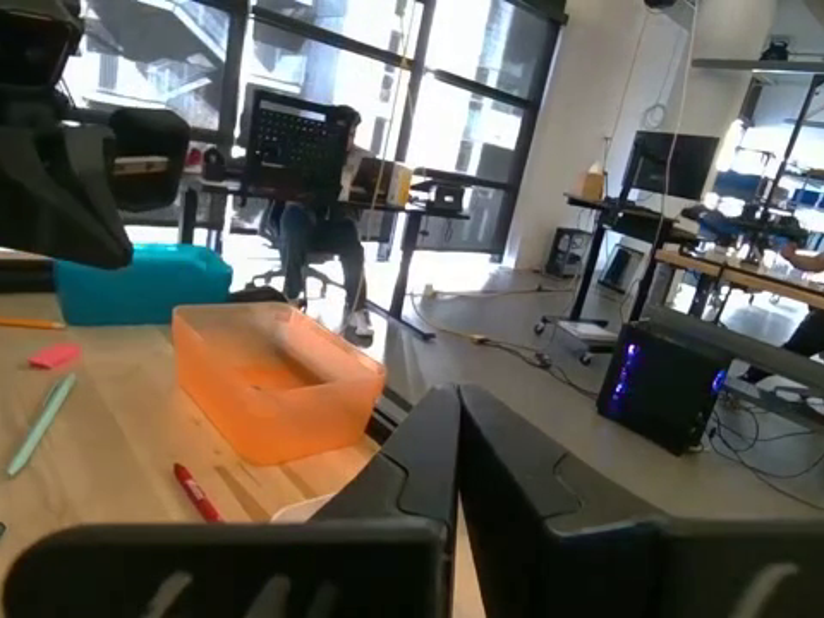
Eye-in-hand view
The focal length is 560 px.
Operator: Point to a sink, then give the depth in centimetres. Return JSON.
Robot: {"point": null, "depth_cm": null}
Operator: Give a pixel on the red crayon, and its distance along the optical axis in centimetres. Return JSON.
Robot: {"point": [196, 491], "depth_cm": 37.5}
